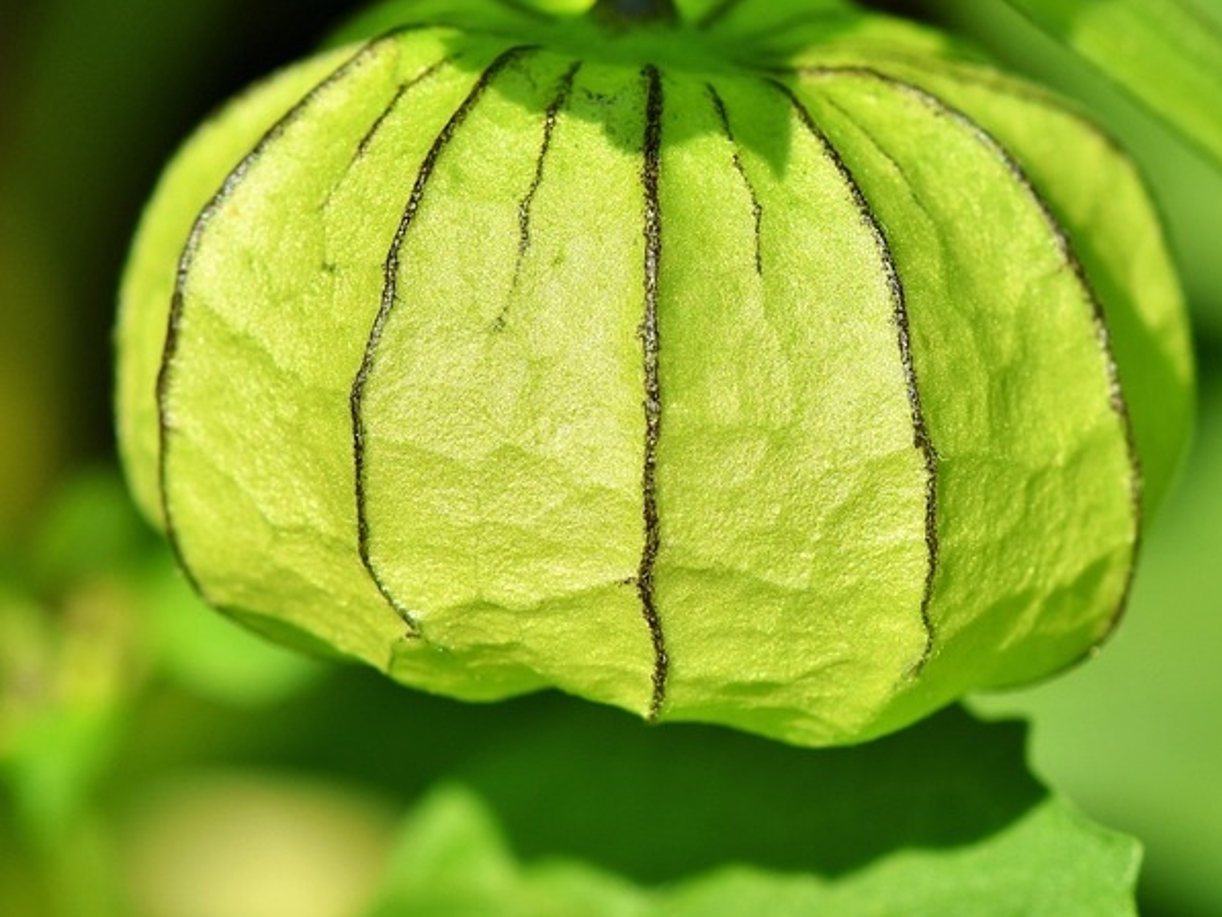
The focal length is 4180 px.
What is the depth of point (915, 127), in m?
0.139
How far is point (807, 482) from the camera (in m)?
0.133
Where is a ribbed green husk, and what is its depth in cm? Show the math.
Position in the image: (660, 363)
Endpoints: (125, 324), (1188, 394)
Span in pixels = √((1188 - 125)² + (394 - 324)²) = 1065 px
Physical span ≈ 3.4 cm
Depth = focal length · physical span / span in pixels = 4180 · 3.4 / 1065 = 13.3 cm
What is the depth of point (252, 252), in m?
0.137
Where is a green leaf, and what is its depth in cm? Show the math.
Position in the image: (752, 842)
Endpoints: (402, 842), (1135, 842)
Span in pixels = 1135 - 402 = 733 px
Physical span ≈ 2.7 cm
Depth = focal length · physical span / span in pixels = 4180 · 2.7 / 733 = 15.4 cm
